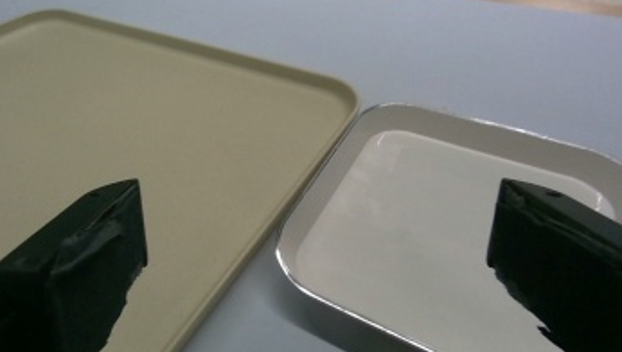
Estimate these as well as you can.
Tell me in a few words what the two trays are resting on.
A pale blue-grey surface

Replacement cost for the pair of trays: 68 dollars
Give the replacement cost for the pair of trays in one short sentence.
The replacement cost for the pair of trays is 68 dollars.

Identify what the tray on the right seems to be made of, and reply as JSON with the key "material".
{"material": "metal"}

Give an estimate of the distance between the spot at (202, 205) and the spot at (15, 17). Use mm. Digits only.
388

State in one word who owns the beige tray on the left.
Unknown

